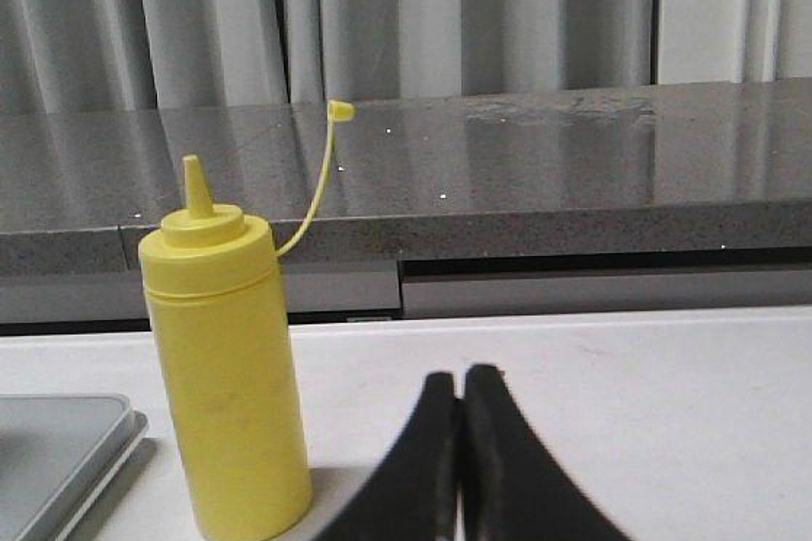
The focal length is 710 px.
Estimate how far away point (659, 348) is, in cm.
54.3
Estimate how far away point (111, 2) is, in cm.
113.1
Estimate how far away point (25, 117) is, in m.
1.18
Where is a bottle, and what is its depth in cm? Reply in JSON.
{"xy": [211, 272], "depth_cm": 32.8}
